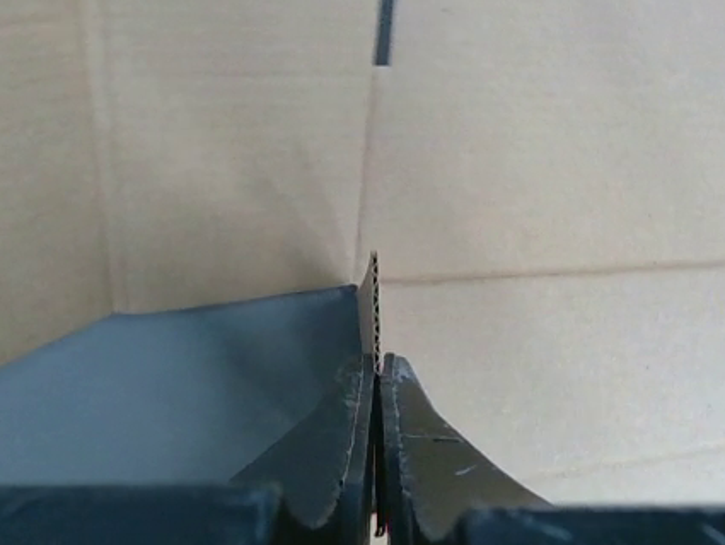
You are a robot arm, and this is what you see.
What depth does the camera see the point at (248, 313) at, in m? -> 0.180 m
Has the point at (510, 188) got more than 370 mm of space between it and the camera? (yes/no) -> No
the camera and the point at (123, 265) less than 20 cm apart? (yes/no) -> Yes
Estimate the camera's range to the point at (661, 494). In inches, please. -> 8.5 in
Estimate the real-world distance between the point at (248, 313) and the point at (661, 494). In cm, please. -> 14.7 cm
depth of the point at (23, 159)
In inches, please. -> 5.7 in
